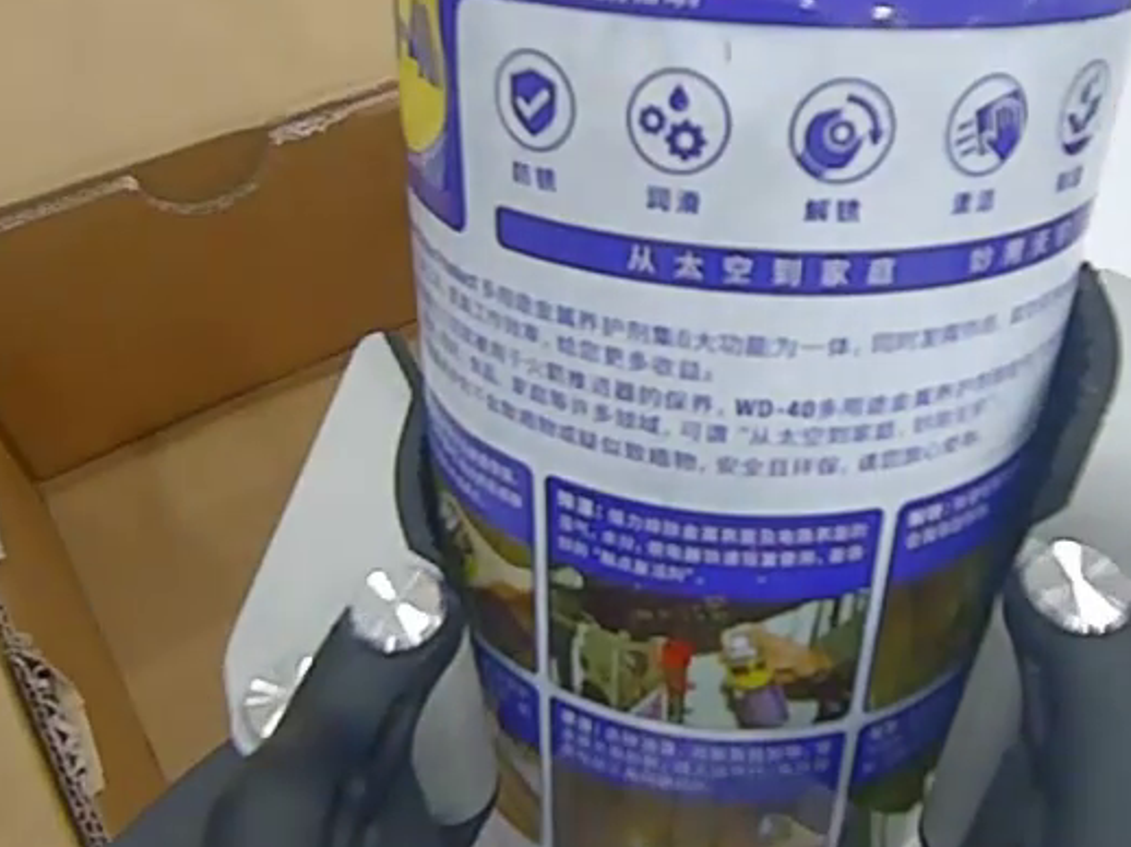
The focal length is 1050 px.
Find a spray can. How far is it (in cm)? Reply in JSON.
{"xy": [752, 282], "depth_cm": 7.5}
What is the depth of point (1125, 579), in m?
0.084
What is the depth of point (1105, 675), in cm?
7.8
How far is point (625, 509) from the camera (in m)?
0.085
